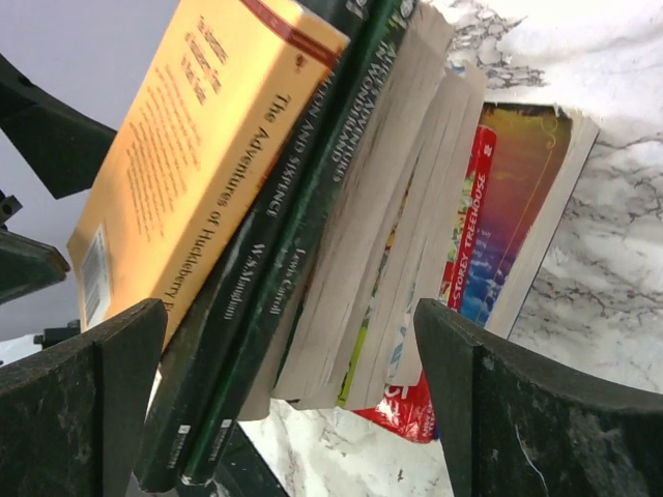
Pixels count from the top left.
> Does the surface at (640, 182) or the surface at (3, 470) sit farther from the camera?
surface at (640, 182)
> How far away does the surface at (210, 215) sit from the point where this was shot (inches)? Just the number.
6.1
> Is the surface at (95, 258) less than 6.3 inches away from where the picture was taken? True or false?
false
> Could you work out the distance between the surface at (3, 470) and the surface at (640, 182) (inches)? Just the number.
11.8
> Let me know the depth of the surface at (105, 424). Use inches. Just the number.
4.0
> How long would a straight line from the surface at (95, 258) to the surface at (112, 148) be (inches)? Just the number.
2.3
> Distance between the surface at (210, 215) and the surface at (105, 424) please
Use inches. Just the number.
3.0
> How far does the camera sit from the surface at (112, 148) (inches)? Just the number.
8.8
